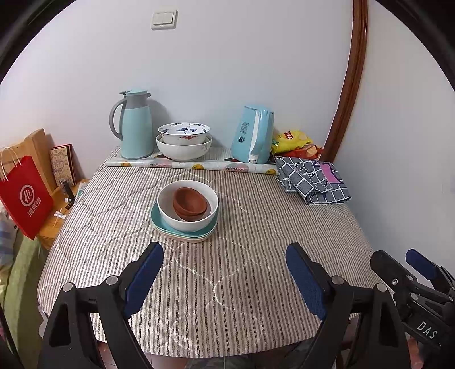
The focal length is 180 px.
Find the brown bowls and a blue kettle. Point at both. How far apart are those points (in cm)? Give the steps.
Brown bowls: pixel (190, 203), depth ≈ 37.2 cm
Blue kettle: pixel (253, 135), depth ≈ 54.1 cm
Offset in the image plane ≈ 27.5 cm
Depth offset = 54.1 - 37.2 = 16.9 cm
Distance = √(offset in the image plane² + depth offset²) = √(27.5² + 16.9²) = 32.3 cm
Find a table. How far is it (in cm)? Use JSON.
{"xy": [227, 284], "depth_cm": 29.5}
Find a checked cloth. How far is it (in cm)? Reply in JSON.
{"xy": [313, 179], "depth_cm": 54.9}
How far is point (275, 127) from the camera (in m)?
0.69
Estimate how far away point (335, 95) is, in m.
0.59
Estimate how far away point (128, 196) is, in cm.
42.4
